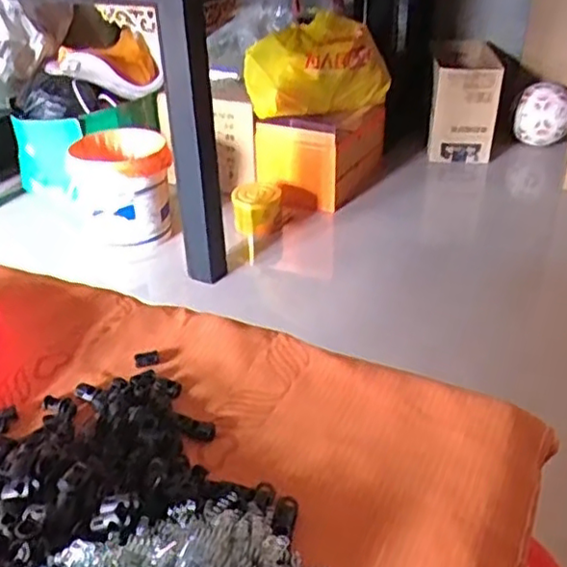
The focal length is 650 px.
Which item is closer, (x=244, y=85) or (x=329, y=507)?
(x=329, y=507)

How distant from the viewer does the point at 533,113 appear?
2.378 m

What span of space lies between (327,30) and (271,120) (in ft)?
0.940

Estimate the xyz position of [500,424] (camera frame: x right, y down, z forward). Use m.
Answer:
(0.155, 0.101, 0.468)

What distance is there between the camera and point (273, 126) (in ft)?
6.227

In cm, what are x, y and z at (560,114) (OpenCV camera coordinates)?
(104.1, -63.6, 248.2)

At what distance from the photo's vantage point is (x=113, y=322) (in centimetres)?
58.9

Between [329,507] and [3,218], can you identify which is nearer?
[329,507]

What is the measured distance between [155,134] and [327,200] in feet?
1.728

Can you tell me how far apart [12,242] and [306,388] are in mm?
1702

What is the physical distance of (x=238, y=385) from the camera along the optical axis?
1.671ft

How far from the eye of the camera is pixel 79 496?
0.372m

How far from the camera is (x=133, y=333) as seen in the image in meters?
0.582

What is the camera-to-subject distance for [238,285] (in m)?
1.906

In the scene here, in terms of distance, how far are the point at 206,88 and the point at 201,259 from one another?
0.412 meters

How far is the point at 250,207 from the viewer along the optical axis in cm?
176.7

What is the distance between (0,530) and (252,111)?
1619 millimetres

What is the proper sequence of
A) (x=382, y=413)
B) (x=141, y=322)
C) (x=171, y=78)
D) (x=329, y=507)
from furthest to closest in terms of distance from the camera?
(x=171, y=78) > (x=141, y=322) > (x=382, y=413) > (x=329, y=507)

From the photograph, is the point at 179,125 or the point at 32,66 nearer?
the point at 179,125

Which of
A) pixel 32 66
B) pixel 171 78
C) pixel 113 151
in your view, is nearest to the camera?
pixel 171 78

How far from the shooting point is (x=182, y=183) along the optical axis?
1.506m

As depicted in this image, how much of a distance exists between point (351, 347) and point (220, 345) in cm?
167.0

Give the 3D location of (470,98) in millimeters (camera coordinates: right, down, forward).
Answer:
(617, -611, 2179)
